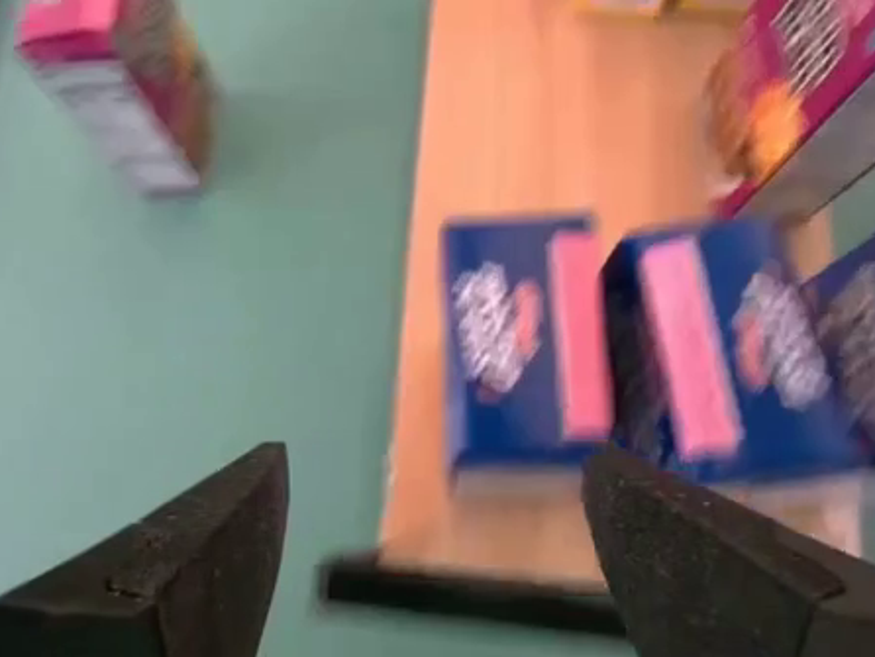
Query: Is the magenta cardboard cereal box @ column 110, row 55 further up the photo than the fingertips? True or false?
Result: true
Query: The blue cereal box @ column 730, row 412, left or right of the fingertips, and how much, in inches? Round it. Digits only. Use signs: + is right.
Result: 3
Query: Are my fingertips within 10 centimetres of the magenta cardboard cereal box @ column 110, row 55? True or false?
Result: false
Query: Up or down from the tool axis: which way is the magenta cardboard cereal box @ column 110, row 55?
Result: up
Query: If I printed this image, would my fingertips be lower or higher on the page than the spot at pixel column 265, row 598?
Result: higher
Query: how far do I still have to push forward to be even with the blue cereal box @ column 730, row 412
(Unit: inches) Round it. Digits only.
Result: 2
